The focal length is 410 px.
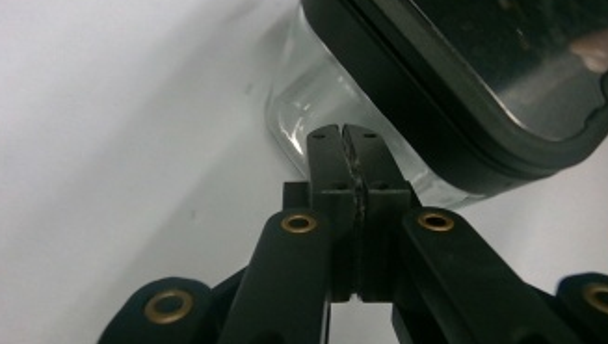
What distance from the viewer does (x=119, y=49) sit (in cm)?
15.3

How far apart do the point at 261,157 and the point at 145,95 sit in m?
0.05

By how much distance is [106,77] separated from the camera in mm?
149

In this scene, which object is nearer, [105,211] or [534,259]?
[105,211]

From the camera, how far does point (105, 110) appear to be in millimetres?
145

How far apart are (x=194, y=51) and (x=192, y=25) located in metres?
0.01

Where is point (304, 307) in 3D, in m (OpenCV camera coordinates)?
(0.000, 0.019, 0.057)

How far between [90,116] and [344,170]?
0.330 ft

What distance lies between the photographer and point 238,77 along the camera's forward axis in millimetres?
162

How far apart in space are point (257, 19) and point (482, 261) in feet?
0.47

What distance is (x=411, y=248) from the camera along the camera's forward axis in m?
0.07

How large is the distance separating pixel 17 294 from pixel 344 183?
106mm

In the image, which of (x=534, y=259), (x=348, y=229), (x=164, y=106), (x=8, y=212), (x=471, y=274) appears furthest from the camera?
(x=534, y=259)

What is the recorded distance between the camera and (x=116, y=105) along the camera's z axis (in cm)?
14.7

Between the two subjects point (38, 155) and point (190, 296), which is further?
point (38, 155)

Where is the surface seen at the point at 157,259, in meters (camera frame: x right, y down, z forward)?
(-0.048, 0.029, 0.134)

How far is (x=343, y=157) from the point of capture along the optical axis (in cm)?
9.9

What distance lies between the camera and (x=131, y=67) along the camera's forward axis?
15.2 cm

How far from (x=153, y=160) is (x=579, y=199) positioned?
7.48 inches

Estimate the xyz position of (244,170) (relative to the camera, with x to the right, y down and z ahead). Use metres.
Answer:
(-0.022, -0.001, 0.151)

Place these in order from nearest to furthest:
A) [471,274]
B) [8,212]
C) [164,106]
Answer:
[471,274] < [8,212] < [164,106]

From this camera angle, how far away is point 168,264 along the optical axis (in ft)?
0.44
